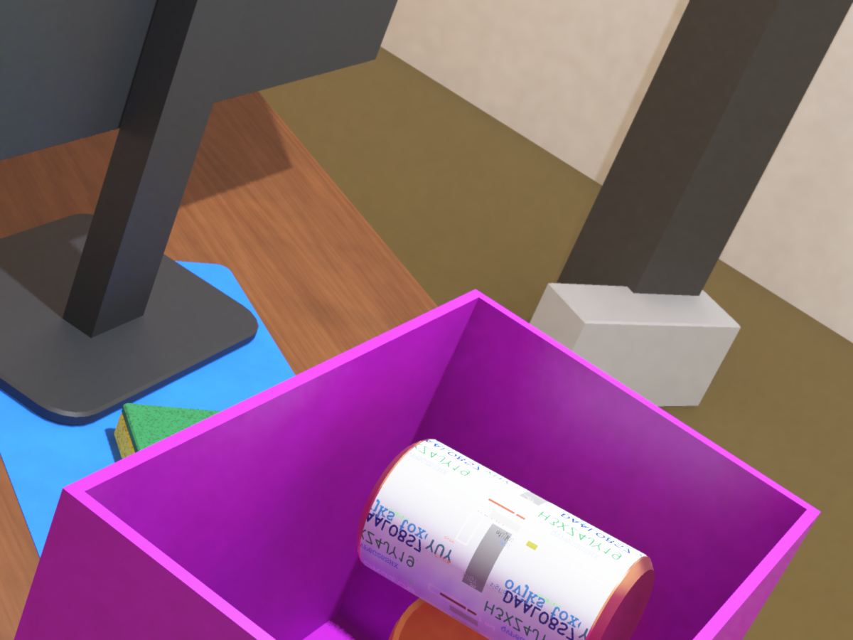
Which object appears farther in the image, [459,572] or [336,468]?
[336,468]

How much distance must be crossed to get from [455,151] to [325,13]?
2938 millimetres

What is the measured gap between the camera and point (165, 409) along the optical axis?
95.7 cm

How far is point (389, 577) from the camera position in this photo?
71.3 cm

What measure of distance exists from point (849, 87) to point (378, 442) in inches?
127.98

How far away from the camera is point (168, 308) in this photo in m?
1.09

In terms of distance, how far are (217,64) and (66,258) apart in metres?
0.21

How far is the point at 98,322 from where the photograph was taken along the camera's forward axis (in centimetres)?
101.7

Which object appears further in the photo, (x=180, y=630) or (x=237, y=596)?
(x=237, y=596)

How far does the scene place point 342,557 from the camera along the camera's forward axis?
0.84 meters

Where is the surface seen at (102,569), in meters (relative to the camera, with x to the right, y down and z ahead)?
(-0.112, 0.086, 0.547)

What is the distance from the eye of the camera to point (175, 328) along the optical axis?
1067 millimetres

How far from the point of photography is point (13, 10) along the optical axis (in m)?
0.81

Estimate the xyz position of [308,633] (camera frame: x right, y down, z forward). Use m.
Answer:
(-0.064, 0.172, 0.863)

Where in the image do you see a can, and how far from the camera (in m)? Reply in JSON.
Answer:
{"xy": [498, 552], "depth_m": 0.678}

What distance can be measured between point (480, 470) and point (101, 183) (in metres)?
0.61

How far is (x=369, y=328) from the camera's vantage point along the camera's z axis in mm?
1187

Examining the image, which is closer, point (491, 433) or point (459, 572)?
point (459, 572)
